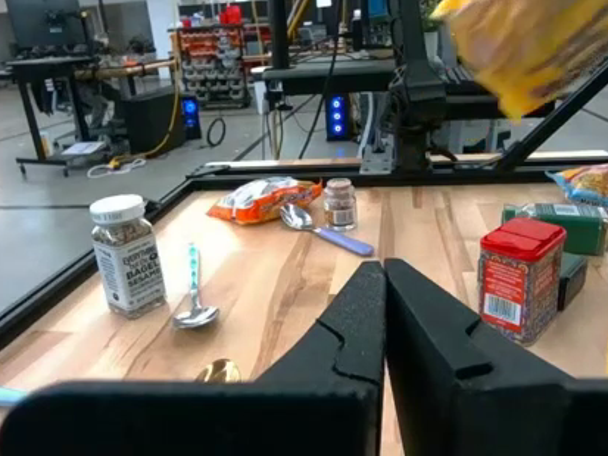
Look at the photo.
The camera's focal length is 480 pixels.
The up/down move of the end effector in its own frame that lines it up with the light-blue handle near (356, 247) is 0.188 metres down.
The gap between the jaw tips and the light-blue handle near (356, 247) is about 0.442 metres.
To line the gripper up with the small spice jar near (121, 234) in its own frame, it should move 0.204 metres left and 0.122 metres down.
